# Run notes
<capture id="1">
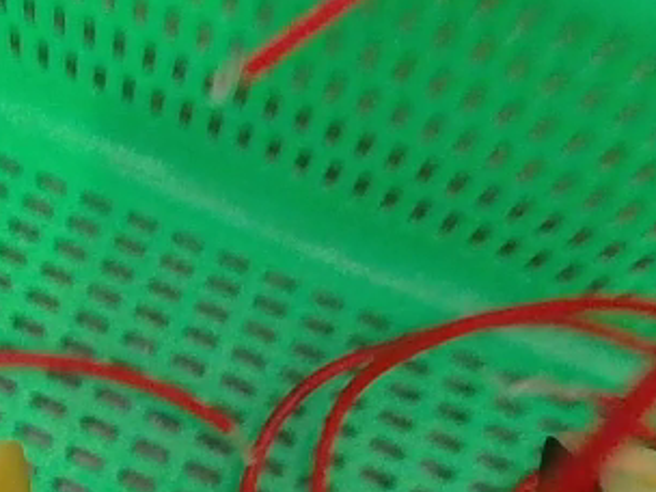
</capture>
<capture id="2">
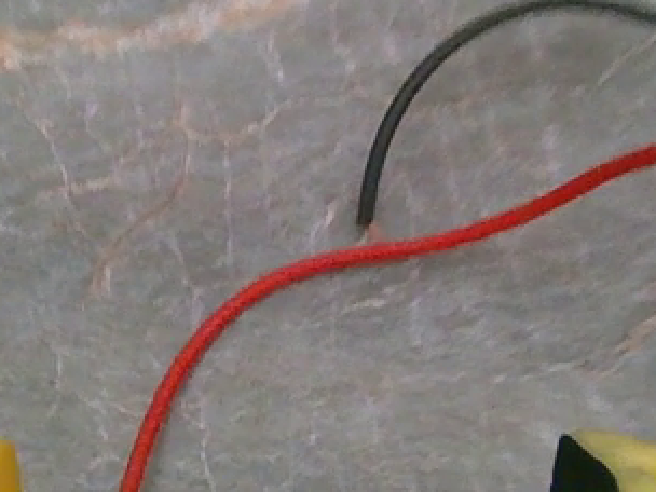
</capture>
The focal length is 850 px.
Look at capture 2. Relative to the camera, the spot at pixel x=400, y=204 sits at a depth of seventeen centimetres.
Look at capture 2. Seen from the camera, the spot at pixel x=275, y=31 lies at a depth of eighteen centimetres.
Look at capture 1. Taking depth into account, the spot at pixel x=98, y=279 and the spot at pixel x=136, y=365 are two centimetres apart.
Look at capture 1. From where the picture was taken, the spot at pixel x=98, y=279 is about nineteen centimetres away.
